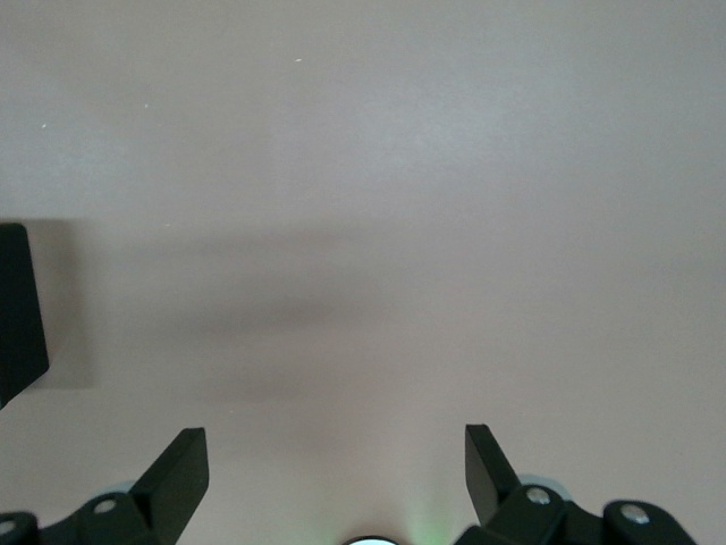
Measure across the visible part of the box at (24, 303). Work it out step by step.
Physical size: about 22.3 cm
Endpoints: (24, 227), (24, 388)
Size in pixels = 388 - 227 = 161 px
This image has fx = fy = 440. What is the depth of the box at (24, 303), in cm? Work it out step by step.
Distance = focal length * physical size / size in pixels = 440 * 22.3 / 161 = 60.9 cm
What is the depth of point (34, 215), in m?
0.609
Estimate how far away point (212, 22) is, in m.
0.550
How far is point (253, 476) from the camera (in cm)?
69.7
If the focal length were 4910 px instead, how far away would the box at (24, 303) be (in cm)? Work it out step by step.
Distance = focal length * physical size / size in pixels = 4910 * 22.3 / 161 = 680.1 cm
